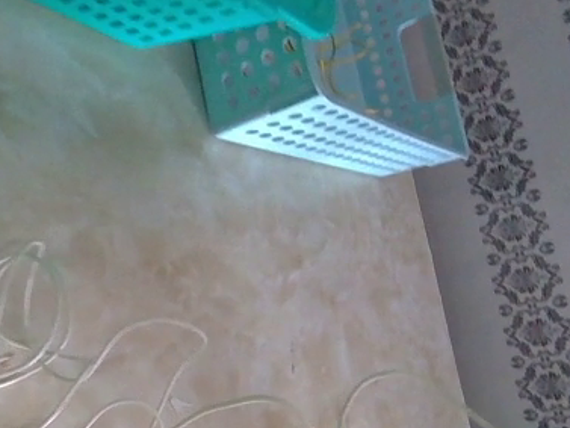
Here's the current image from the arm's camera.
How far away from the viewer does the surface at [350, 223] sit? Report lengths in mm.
~523 millimetres
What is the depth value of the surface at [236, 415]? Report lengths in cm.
~33 centimetres
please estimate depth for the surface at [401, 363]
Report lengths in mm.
~537 millimetres
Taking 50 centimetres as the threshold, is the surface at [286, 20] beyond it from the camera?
nope
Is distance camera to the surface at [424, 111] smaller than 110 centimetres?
yep
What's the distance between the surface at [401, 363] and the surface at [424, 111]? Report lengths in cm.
~23 centimetres
